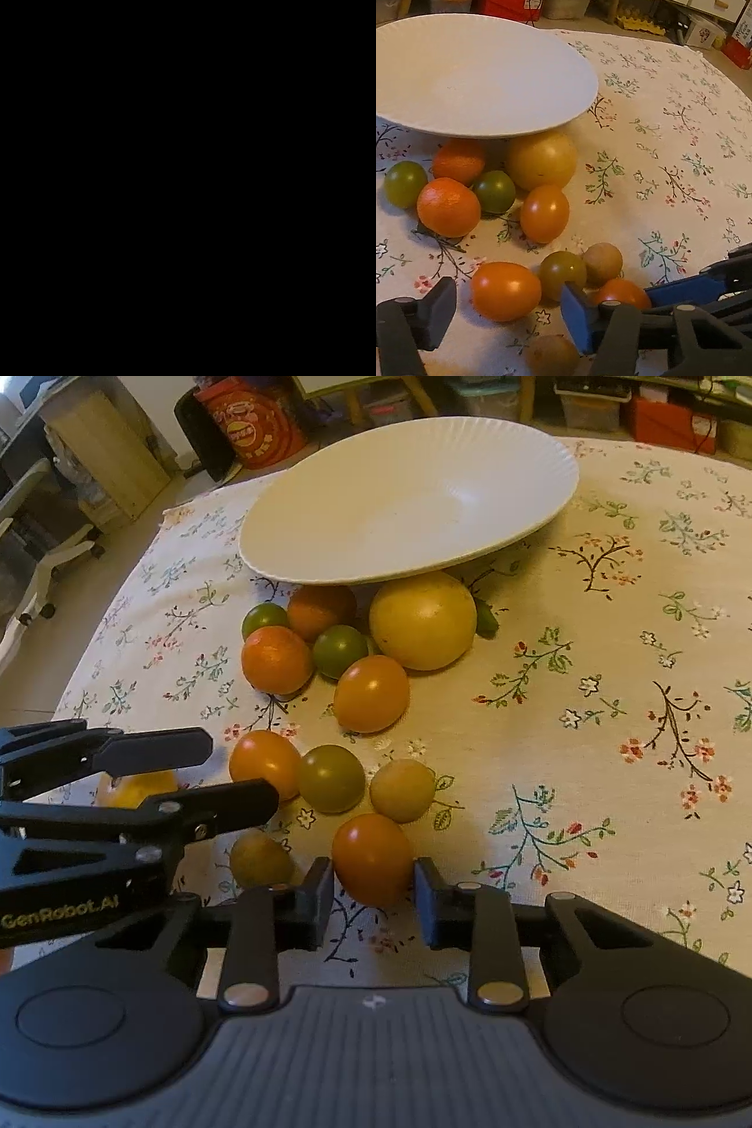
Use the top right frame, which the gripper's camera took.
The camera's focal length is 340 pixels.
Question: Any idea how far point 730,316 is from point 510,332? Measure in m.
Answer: 0.115 m

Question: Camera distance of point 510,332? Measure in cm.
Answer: 17.1 cm

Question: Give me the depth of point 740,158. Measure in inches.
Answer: 14.2 in

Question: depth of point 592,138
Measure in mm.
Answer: 288 mm

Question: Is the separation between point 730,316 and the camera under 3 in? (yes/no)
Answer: no

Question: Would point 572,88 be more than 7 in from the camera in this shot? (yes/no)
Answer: yes

